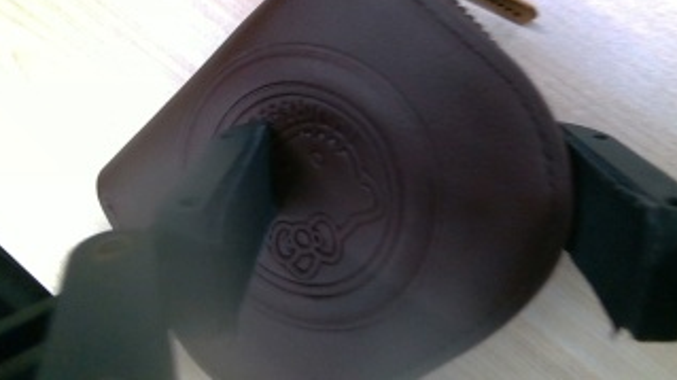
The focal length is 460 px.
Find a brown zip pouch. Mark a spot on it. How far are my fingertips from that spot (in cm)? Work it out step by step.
Where the fingertips would meet: pixel (402, 151), depth ≈ 11.2 cm
Brown zip pouch: pixel (414, 238), depth ≈ 9.5 cm
Forward = object depth − fingertip depth = 9.5 − 11.2 = -1.7 cm
Right of the fingertips ≈ 0.1 cm
Down from the fingertips ≈ 1.7 cm
Total distance = √(forward² + right² + down²) = √((-1.7)² + 0.1² + 1.7²) = 2.4 cm
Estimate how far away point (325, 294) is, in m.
0.104
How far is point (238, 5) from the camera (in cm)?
12.8
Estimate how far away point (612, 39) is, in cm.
10.4
